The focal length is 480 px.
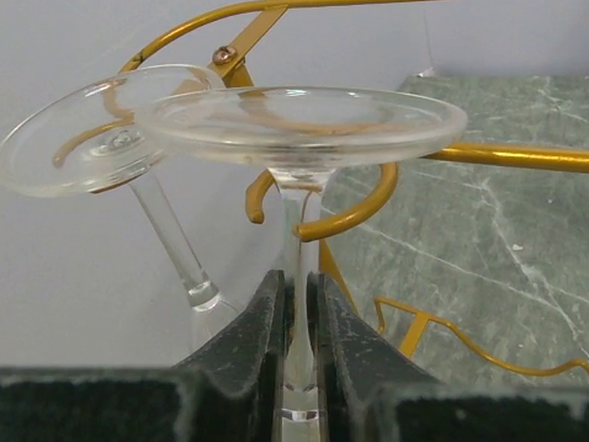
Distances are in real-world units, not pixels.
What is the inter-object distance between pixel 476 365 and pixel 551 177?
0.26 metres

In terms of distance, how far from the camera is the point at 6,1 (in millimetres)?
302

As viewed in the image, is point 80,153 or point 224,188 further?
point 224,188

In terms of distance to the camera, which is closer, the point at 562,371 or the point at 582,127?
the point at 562,371

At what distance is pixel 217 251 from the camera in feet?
1.65

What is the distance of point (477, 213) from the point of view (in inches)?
21.04

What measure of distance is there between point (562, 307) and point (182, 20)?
0.42 metres

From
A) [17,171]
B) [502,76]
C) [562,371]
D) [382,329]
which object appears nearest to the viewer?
[17,171]

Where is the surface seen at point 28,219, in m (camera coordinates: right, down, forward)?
(-0.183, -0.001, 0.337)

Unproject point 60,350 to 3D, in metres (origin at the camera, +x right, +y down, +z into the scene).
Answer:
(-0.180, 0.100, 0.375)

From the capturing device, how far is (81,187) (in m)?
0.13

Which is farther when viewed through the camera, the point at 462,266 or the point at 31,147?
the point at 462,266

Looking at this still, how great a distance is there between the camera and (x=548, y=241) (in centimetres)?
47.6

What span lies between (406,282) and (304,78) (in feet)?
0.87

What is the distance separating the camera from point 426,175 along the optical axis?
609mm

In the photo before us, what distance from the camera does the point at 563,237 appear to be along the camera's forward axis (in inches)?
18.71

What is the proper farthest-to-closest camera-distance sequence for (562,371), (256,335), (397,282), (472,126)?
1. (472,126)
2. (397,282)
3. (562,371)
4. (256,335)

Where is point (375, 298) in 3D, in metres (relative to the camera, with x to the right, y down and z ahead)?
(0.083, 0.079, 0.490)

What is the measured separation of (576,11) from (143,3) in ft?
1.93

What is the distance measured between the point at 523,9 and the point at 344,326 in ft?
2.46

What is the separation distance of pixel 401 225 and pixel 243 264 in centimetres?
18.7

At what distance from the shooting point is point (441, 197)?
57.1cm

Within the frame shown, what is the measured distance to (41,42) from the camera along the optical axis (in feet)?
1.06
